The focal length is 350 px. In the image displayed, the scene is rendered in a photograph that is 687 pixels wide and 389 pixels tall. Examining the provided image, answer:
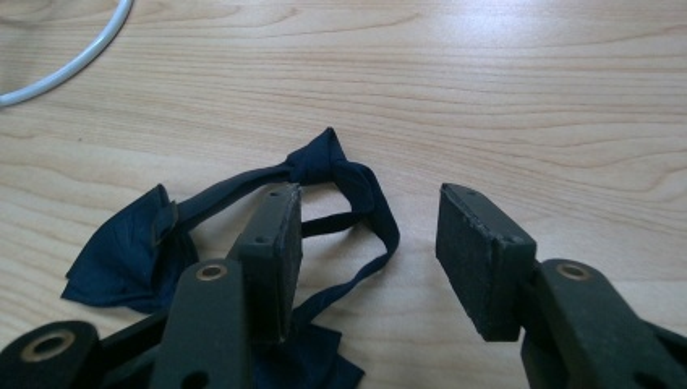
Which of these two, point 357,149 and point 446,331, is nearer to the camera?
point 446,331

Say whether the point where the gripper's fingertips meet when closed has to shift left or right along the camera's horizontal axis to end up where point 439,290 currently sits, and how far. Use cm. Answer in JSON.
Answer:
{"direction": "right", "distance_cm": 2.6}

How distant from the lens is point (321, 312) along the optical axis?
0.410 ft

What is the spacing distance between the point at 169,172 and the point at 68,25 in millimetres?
136

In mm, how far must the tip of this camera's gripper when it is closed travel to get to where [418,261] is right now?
32

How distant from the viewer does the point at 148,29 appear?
0.200m

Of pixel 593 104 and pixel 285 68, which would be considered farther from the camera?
pixel 285 68

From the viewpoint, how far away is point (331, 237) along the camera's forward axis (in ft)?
0.454

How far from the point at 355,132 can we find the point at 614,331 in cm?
11.8

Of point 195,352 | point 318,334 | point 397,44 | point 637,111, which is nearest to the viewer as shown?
point 195,352

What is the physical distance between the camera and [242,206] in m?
0.148

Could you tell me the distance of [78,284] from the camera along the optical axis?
133 millimetres

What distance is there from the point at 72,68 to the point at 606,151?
0.262 metres

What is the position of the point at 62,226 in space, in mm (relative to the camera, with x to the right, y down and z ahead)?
(-128, 15, 159)

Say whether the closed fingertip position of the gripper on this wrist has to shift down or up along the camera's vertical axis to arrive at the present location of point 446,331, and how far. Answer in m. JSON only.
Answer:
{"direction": "down", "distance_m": 0.041}

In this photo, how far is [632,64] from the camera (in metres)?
0.147

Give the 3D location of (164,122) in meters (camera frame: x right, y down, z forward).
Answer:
(-0.088, -0.035, 0.173)

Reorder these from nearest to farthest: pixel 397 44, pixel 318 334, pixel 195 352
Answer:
1. pixel 195 352
2. pixel 318 334
3. pixel 397 44

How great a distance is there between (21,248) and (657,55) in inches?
11.37

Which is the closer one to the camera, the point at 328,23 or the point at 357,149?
the point at 357,149

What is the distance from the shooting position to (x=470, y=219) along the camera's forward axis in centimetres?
8.0

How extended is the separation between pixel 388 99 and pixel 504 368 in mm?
114

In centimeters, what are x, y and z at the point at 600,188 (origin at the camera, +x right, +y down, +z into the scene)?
(9.6, -0.2, 13.0)

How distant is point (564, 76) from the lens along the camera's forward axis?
0.491ft

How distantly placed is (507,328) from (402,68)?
124 mm

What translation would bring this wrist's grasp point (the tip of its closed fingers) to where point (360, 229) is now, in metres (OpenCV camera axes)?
(-0.002, 0.007, 0.025)

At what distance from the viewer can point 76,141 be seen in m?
0.176
